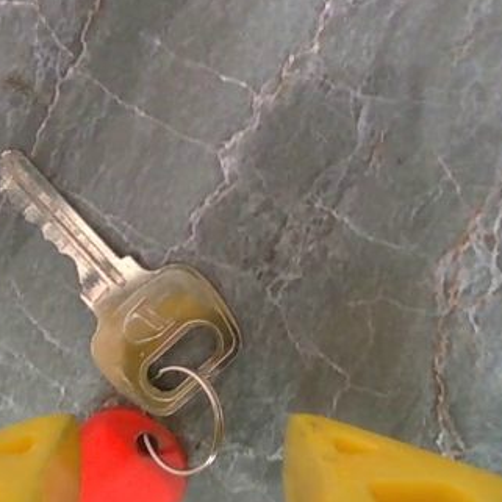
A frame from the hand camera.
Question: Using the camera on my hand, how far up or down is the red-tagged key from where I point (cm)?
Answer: down: 1.8

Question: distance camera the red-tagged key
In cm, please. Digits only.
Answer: 10.6

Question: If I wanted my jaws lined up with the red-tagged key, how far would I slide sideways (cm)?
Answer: left: 0.9

